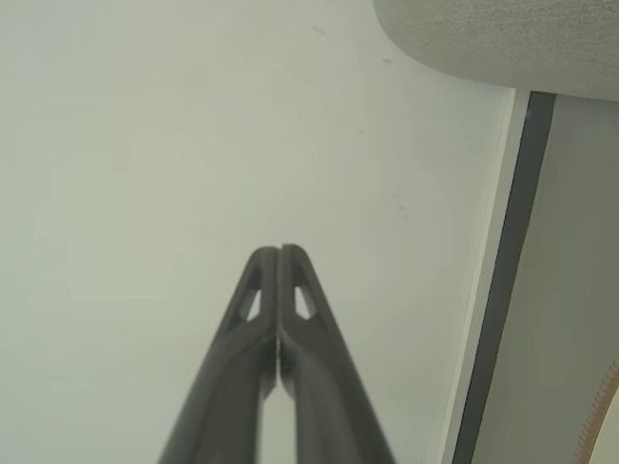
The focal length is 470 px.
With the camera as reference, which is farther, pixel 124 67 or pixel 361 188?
pixel 361 188

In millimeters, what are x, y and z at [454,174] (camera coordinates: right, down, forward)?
(208, -83, 669)

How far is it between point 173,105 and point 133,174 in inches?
4.02

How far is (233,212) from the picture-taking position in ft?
2.038

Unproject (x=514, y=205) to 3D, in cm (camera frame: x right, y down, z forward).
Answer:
(30.8, -4.0, 70.6)

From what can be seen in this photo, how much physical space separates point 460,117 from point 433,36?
0.296m

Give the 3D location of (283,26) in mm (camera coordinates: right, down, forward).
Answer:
(-31, -248, 545)

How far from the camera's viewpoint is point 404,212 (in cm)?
67.5

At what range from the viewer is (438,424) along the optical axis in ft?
2.776

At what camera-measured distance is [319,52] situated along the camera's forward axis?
566 mm

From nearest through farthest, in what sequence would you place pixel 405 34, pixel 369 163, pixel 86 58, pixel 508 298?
pixel 405 34 < pixel 86 58 < pixel 369 163 < pixel 508 298

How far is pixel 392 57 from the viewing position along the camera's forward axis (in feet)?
1.925

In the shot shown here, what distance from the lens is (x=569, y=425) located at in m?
0.635

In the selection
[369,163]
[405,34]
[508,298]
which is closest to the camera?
[405,34]

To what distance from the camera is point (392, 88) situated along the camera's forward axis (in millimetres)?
602

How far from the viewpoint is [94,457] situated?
0.728 metres

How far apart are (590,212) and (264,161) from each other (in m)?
0.415

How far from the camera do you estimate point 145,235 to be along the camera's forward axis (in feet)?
1.993

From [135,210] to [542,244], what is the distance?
1.853 ft

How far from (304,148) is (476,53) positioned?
30.0cm

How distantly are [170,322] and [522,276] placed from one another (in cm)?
52.7

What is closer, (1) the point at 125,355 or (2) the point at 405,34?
(2) the point at 405,34
